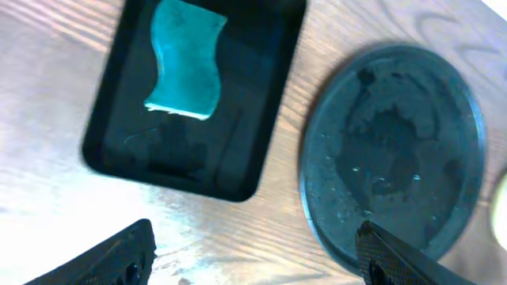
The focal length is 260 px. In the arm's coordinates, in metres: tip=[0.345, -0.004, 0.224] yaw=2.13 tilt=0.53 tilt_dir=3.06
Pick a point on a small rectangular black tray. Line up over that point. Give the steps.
Small rectangular black tray: pixel (261, 103)
Where the gripper would land: (191, 164)
Error right in the picture ~ 0.087 m
Error up in the picture ~ 0.078 m
Picture right, in the arm's axes = (cos(yaw), sin(yaw)) = (cos(2.13), sin(2.13)) = (-0.531, 0.848)
Picture up, in the arm's axes = (-sin(yaw), cos(yaw)) = (-0.848, -0.531)
Move = error right * picture right + error up * picture up = 0.087 * (-0.531, 0.848) + 0.078 * (-0.848, -0.531) = (-0.112, 0.032) m
New position = tip + move = (0.345, -0.004) + (-0.112, 0.032) = (0.233, 0.028) m
Length of the move = sqrt((-0.112)**2 + 0.032**2) = 0.116 m
Lined up before moving (within 0.02 m)? 0.116 >= 0.02, so no
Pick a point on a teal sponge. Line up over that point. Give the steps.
Teal sponge: pixel (184, 60)
Where the gripper would land: (191, 164)
Error right in the picture ~ -0.011 m
Error up in the picture ~ 0.116 m
Picture right, in the arm's axes = (cos(yaw), sin(yaw)) = (cos(2.13), sin(2.13)) = (-0.531, 0.848)
Picture up, in the arm's axes = (-sin(yaw), cos(yaw)) = (-0.848, -0.531)
Move = error right * picture right + error up * picture up = -0.011 * (-0.531, 0.848) + 0.116 * (-0.848, -0.531) = (-0.093, -0.071) m
New position = tip + move = (0.345, -0.004) + (-0.093, -0.071) = (0.252, -0.075) m
Length of the move = sqrt((-0.093)**2 + (-0.071)**2) = 0.117 m
Lined up before moving (within 0.02 m)? 0.117 >= 0.02, so no
